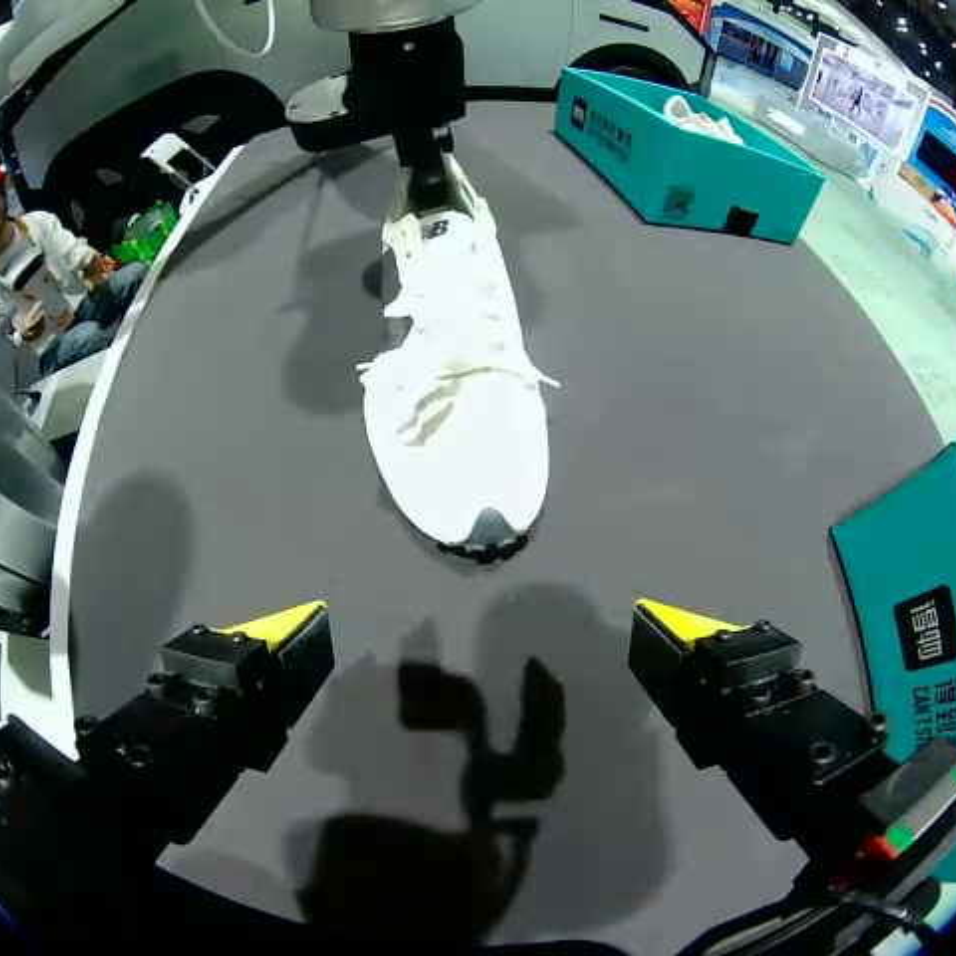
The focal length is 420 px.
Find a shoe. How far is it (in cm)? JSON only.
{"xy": [457, 417], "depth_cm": 21.1}
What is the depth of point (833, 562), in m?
0.235
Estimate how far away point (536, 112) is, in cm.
68.0
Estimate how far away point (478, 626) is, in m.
0.223
